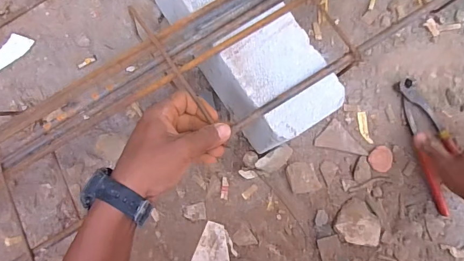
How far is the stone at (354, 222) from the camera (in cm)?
59.2
